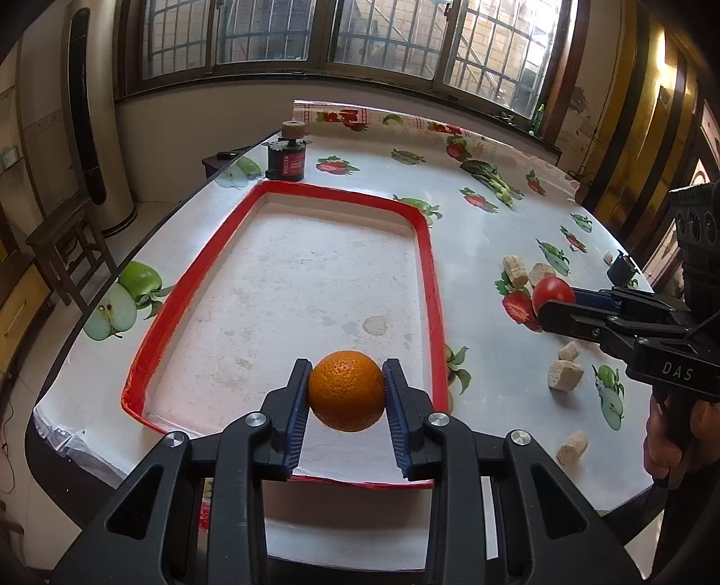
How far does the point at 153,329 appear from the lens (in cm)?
16.1

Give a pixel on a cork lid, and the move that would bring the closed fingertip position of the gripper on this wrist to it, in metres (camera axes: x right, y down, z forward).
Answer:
[293,130], offset (-0.073, -0.266, 0.207)

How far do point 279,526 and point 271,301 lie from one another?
0.175 meters

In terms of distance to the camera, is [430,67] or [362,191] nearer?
[362,191]

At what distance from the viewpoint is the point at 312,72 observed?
42.17 inches

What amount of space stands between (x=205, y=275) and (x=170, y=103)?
1718 mm

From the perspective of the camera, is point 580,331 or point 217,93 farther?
point 217,93

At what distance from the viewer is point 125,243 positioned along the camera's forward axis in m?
1.329

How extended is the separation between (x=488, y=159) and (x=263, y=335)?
0.726 metres

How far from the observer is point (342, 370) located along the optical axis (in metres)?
0.106

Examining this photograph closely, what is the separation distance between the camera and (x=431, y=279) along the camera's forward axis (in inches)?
9.68

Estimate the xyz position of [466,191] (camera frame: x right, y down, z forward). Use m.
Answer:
(0.236, -0.203, 0.479)

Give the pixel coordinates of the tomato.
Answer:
[554, 293]

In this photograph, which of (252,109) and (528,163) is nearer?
(528,163)

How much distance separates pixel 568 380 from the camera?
0.190 metres

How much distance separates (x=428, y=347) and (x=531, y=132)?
1.574 m

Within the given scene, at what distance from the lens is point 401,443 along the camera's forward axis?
0.079 m

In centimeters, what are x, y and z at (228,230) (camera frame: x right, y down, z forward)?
(-12.0, -6.6, 26.1)

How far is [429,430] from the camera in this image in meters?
0.077

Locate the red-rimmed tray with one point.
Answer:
[430, 270]
